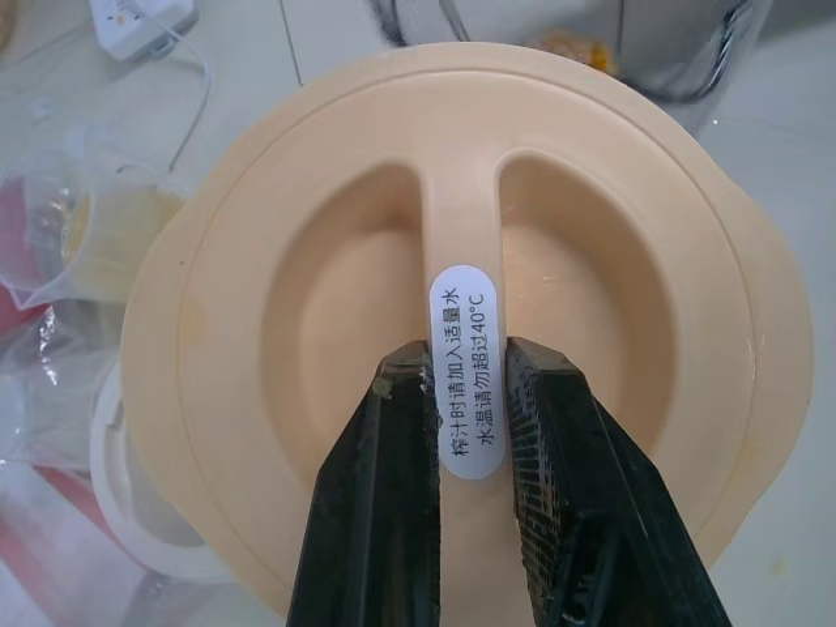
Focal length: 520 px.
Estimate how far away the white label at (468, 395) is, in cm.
10.2
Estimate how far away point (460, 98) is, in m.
0.11
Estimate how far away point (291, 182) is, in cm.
11.2
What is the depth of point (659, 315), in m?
0.11
